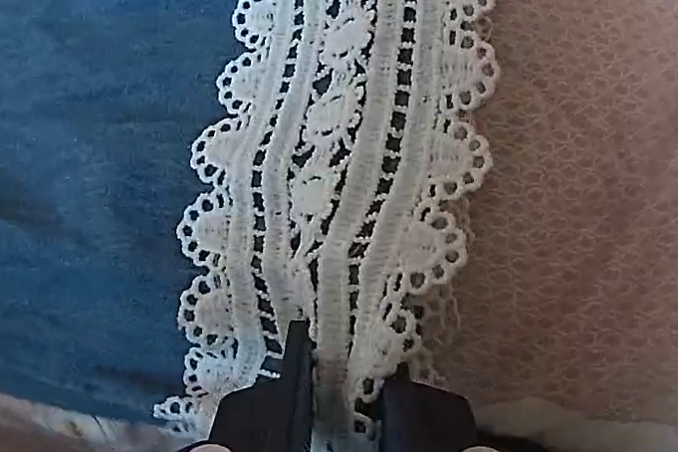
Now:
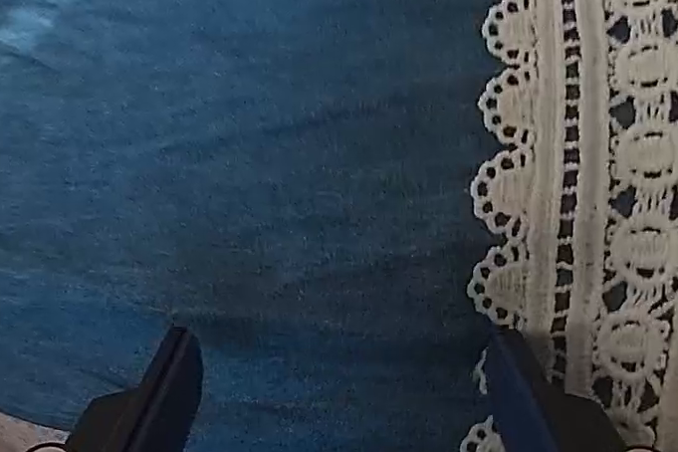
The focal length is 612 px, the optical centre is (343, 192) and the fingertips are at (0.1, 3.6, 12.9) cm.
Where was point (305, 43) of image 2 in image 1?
[110, 31]
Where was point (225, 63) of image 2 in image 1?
[52, 45]
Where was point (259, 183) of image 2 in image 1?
[56, 142]
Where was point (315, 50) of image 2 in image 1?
[114, 36]
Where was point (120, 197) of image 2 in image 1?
out of view
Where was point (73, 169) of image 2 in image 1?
out of view
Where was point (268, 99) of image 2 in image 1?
[71, 74]
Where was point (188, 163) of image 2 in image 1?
[16, 125]
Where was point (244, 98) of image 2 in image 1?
[57, 73]
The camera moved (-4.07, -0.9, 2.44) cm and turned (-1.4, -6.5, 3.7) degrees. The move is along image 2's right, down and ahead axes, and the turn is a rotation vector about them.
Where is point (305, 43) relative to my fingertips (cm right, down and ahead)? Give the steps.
Match in image 1: (110, 31)
Lens distortion: too large to triangulate
Depth: about 15.4 cm
Right of the camera = (x - centre x) * depth / focal length = (305 - 343) * 15.4 / 612 = -1.0 cm
Down from the camera = (y - centre y) * depth / focal length = (43 - 192) * 15.4 / 612 = -3.7 cm
From the fingertips = (right, down, depth) - fingertips = (-1.0, -3.7, 15.4) - (0.1, 3.6, 12.9) = (-1.1, -7.3, 2.5) cm
Is that point where the fingertips would close? no
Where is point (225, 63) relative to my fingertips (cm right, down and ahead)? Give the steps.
Match in image 1: (52, 45)
Lens distortion: too large to triangulate
Depth: about 16.0 cm
Right of the camera: about -3.2 cm
Down from the camera: about -3.5 cm
From the fingertips = (right, down, depth) - fingertips = (-3.2, -3.5, 16.0) - (0.1, 3.6, 12.9) = (-3.3, -7.1, 3.1) cm
Is that point where the fingertips would close? no
